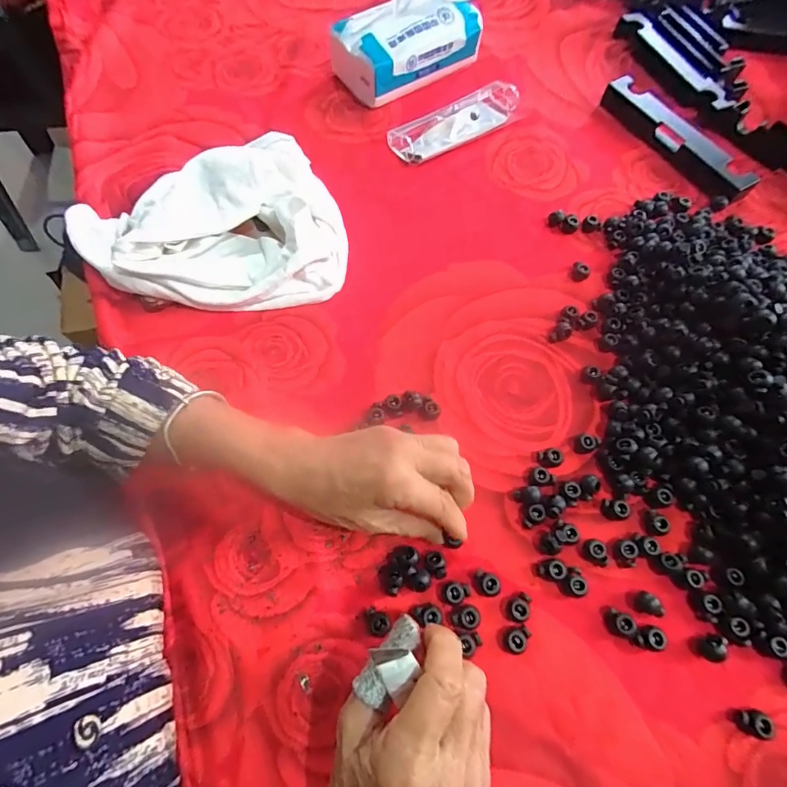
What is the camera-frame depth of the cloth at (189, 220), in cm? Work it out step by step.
Edges: (88, 264), (332, 195)
Physical size across the view ≈ 22.9 cm
Size in pixels = √((332 − 88)² + (264 − 195)²) = 254 px
Focal length ≈ 440 px
Depth = focal length × physical size / size in pixels = 440 × 22.9 / 254 = 39.7 cm
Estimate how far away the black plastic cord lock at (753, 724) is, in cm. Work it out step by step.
Edges: (729, 714), (776, 732)
Physical size across the view ≈ 3.1 cm
Size in pixels = √((776 − 729)² + (732 − 714)²) = 50 px
Depth = focal length × physical size / size in pixels = 440 × 3.1 / 50 = 27.3 cm
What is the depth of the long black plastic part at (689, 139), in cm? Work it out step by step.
Edges: (606, 87), (742, 195)
Physical size across the view ≈ 19.1 cm
Size in pixels = √((742 − 606)² + (195 − 87)²) = 174 px
Depth = focal length × physical size / size in pixels = 440 × 19.1 / 174 = 48.3 cm
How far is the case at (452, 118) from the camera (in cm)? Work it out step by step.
Edges: (391, 151), (519, 92)
Physical size across the view ≈ 15.7 cm
Size in pixels = √((519 − 391)² + (151 − 92)²) = 141 px
Depth = focal length × physical size / size in pixels = 440 × 15.7 / 141 = 49.0 cm
